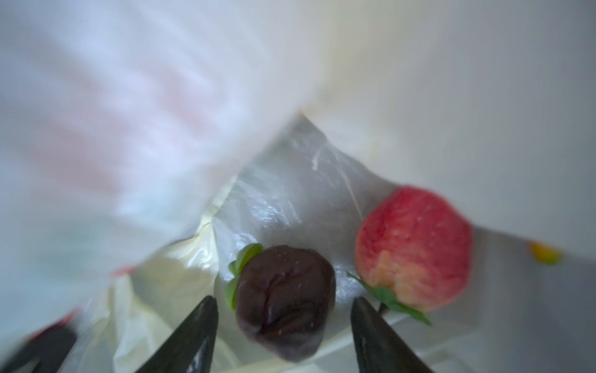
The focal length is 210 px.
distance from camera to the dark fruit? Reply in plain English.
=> The z-distance from the camera to the dark fruit is 10.7 centimetres.
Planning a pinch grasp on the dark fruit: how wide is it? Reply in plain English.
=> Side to side, the width of the dark fruit is about 5.0 centimetres.
